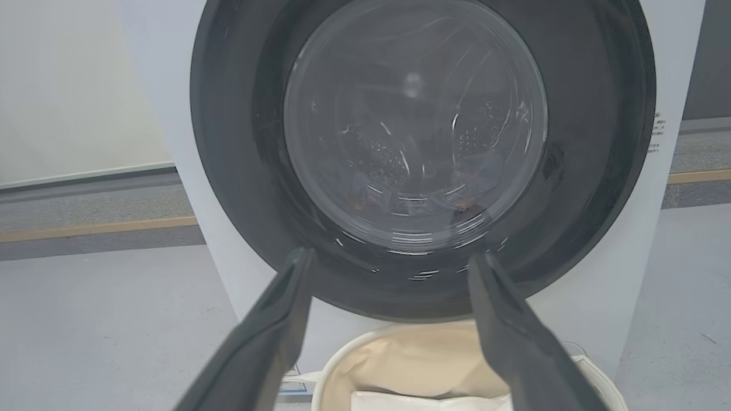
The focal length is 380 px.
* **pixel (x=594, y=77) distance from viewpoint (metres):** 0.36
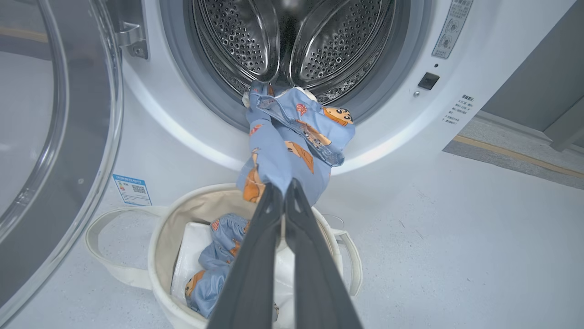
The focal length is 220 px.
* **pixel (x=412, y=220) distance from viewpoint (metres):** 0.80
